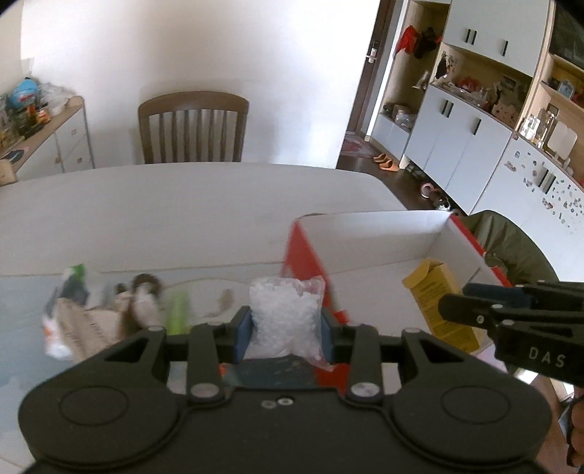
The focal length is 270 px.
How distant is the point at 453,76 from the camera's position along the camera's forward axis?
5.995 feet

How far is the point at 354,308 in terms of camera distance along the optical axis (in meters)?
0.358

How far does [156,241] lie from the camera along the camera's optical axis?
0.386 meters

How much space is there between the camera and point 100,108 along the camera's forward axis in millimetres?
877

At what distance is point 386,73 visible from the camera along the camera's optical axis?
7.724ft

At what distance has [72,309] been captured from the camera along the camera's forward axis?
0.219 meters

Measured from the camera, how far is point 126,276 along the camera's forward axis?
332 millimetres

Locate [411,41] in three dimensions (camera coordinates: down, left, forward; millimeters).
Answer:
(-2212, -1325, 2043)

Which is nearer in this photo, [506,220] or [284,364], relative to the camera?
[284,364]

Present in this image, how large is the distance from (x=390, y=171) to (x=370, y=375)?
274.6 centimetres

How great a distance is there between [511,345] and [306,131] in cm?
134.3

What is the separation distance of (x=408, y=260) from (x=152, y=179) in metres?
0.518

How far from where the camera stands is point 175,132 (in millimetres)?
1009

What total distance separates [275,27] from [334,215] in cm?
104.2

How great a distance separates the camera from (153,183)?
1.597 feet

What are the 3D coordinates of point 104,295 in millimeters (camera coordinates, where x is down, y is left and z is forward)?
(63, 245, 303)

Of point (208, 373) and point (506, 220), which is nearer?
point (208, 373)

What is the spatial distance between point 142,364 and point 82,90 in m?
1.324

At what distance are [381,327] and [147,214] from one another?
1.351 feet

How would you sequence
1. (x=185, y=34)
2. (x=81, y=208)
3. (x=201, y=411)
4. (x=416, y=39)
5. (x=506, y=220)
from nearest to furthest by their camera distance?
(x=201, y=411)
(x=81, y=208)
(x=506, y=220)
(x=185, y=34)
(x=416, y=39)

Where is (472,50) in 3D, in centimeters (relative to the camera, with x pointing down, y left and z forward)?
(-158.6, -148.4, 133.4)

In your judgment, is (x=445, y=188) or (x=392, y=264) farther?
(x=445, y=188)

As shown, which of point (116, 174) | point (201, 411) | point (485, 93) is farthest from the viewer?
point (485, 93)
